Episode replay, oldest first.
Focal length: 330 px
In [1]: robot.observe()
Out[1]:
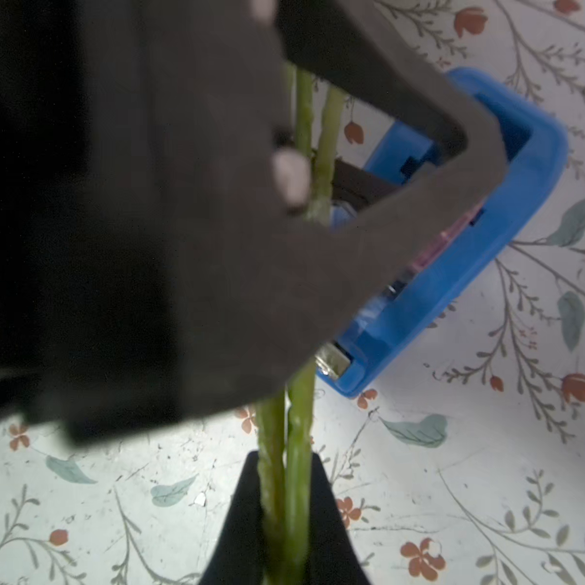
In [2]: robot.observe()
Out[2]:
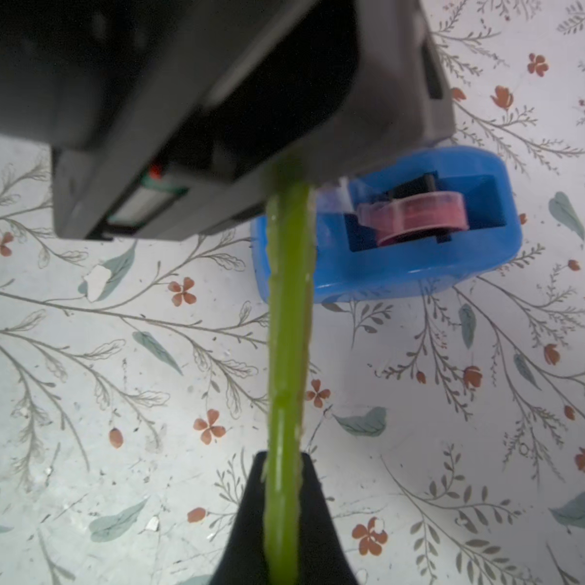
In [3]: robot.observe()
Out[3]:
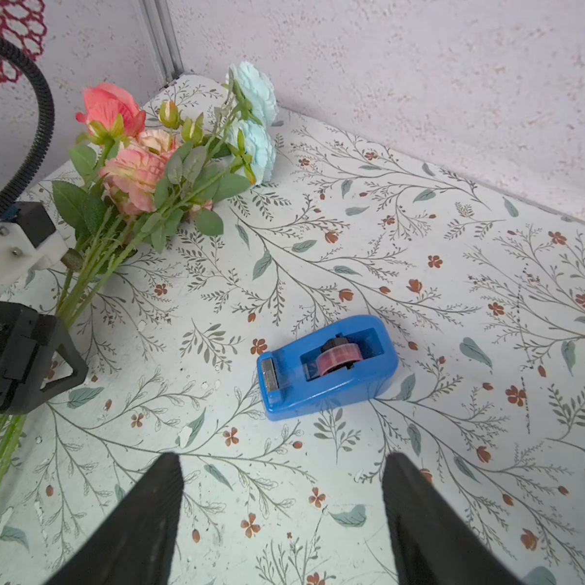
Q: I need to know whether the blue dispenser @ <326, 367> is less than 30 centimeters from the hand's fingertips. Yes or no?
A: yes
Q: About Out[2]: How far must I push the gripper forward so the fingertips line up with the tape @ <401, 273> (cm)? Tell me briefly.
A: 6.0 centimeters from the fingertips.
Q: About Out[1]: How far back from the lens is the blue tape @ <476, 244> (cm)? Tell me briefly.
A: About 10.6 centimeters.
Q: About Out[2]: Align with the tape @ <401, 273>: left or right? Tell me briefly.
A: Right for the tape @ <401, 273>.
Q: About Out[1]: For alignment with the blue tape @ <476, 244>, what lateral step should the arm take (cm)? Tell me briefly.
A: 6.2 centimeters right or so.
